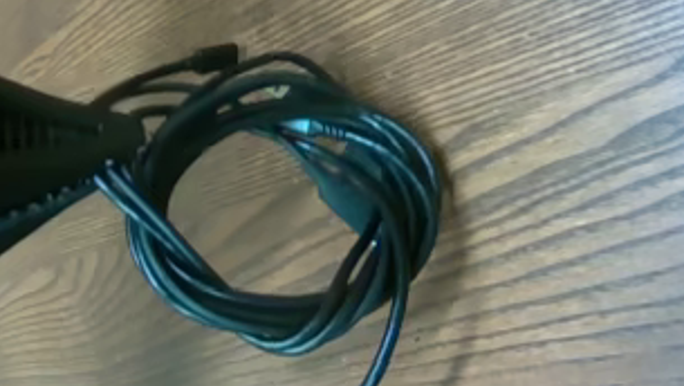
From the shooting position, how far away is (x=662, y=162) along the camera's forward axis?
0.243m

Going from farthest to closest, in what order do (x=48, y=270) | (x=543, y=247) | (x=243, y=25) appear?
(x=48, y=270) > (x=243, y=25) > (x=543, y=247)

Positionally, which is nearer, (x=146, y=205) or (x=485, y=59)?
(x=146, y=205)

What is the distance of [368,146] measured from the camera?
0.281 meters

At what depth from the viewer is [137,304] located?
447 mm

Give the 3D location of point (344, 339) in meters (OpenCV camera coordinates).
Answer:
(0.000, 0.066, 0.333)

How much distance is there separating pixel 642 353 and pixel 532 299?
3.8 cm

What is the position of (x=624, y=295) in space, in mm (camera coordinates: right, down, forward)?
(88, 32, 254)

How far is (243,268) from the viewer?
0.374 meters

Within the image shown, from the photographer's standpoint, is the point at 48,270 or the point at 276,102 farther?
the point at 48,270

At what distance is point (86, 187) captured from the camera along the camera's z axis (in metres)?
0.246

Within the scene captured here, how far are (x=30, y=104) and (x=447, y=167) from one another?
0.519 feet

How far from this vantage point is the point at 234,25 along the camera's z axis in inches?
14.34

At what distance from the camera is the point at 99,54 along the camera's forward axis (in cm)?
45.1

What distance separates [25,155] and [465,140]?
160 millimetres

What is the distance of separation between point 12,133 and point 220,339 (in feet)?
0.620

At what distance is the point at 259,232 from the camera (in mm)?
364

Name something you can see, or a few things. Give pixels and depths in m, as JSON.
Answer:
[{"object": "coil", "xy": [294, 225], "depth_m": 0.349}]
